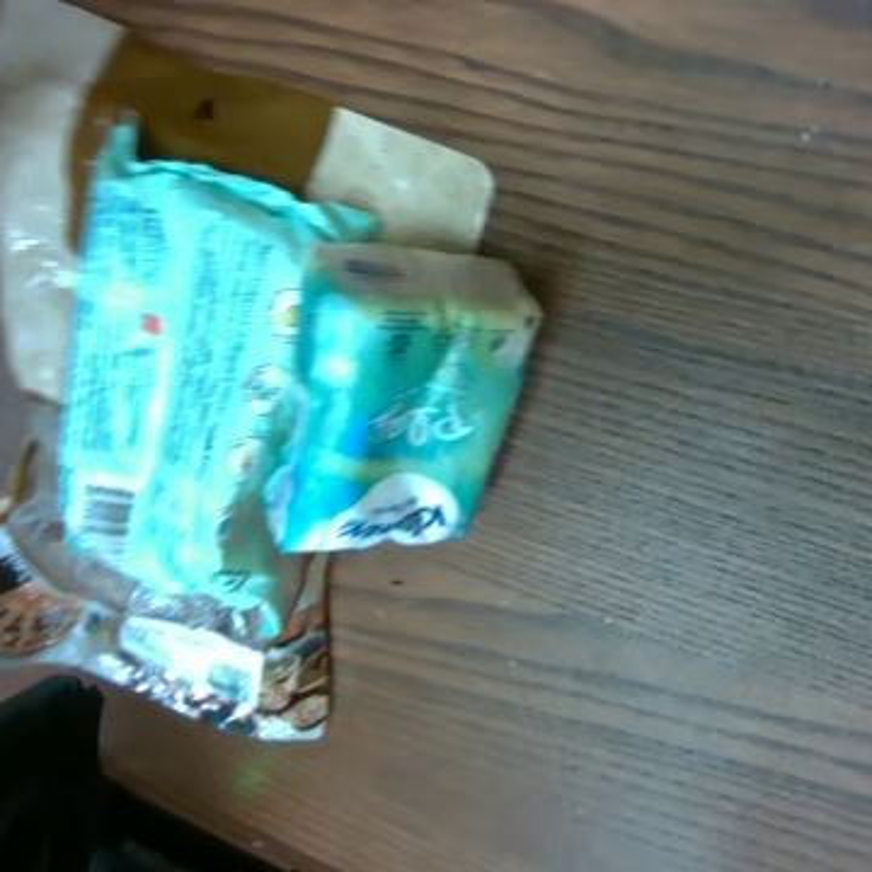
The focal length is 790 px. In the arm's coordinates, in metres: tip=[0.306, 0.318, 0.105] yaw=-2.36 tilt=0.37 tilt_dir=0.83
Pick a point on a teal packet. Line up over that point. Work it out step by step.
Teal packet: at (417, 316)
Going straight down, the gripper lands at: (688, 389)
Gap right in the image: about -0.051 m
Gap up in the image: about 0.024 m
Image right, in the arm's axes = (cos(yaw), sin(yaw)) = (cos(-2.36), sin(-2.36)) = (-0.710, -0.704)
Image up, in the arm's axes = (-sin(yaw), cos(yaw)) = (0.704, -0.710)
Move = gap right * image right + gap up * image up = -0.051 * (-0.710, -0.704) + 0.024 * (0.704, -0.710) = (0.053, 0.019) m
Goal = tip + move = (0.306, 0.318) + (0.053, 0.019) = (0.359, 0.337) m
Distance to move = sqrt(0.053^2 + 0.019^2) = 0.056 m
Lined up before the move (within 0.02 m)? 0.056 >= 0.02, so no
